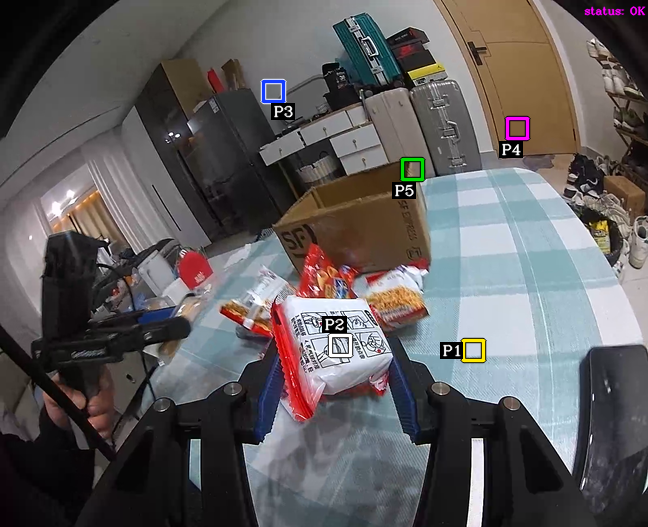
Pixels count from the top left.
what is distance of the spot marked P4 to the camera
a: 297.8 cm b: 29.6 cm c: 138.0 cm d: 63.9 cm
c
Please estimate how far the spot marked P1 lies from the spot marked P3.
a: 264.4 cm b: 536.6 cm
a
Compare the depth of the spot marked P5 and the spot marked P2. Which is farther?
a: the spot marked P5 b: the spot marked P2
a
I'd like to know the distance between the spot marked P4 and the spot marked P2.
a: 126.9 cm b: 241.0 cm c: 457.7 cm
b
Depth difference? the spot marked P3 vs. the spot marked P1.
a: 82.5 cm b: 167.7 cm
b
